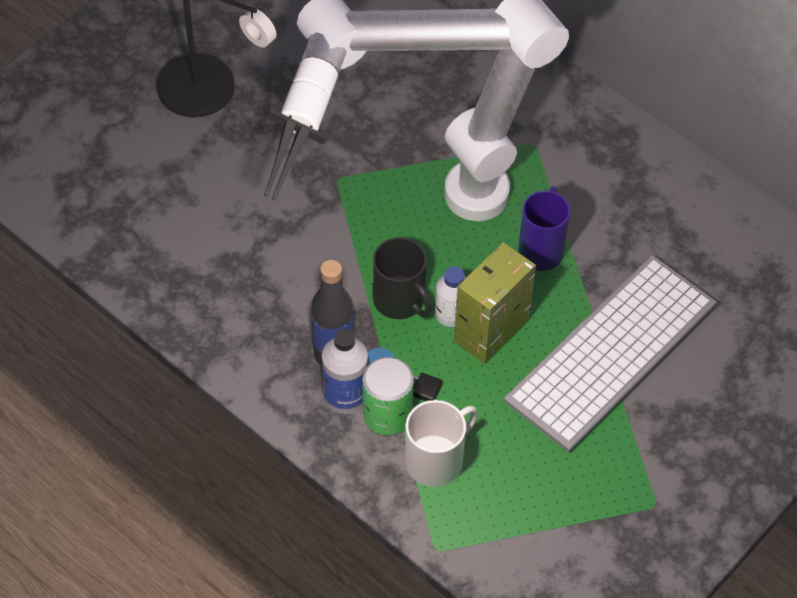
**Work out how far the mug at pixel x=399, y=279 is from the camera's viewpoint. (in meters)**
3.12

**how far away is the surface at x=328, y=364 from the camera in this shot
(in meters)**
2.90

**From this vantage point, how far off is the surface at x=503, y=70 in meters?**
2.96

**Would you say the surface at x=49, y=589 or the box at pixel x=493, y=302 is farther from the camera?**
surface at x=49, y=589

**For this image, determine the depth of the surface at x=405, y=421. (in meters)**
2.96

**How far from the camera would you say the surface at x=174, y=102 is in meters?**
3.30

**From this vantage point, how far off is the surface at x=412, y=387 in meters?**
2.91

